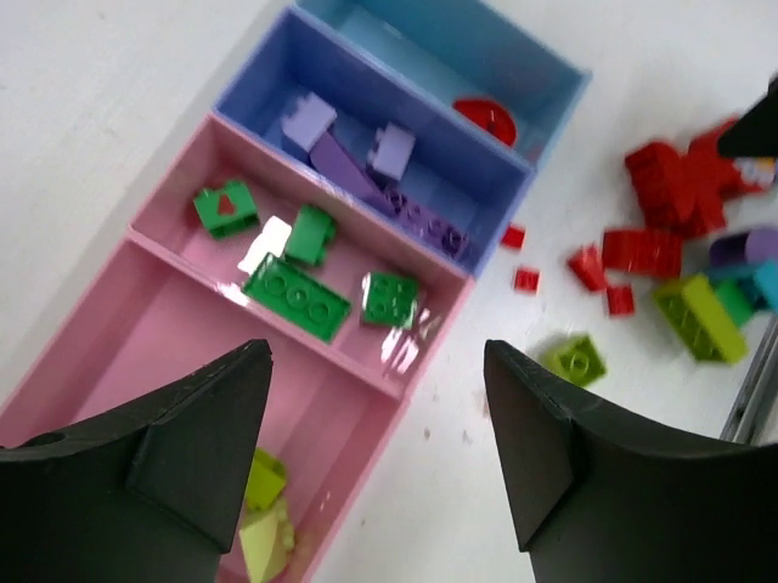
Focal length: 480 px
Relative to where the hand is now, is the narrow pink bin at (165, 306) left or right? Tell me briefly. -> Easy: left.
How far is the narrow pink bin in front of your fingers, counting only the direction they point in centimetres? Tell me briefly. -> 10.1 cm or so.
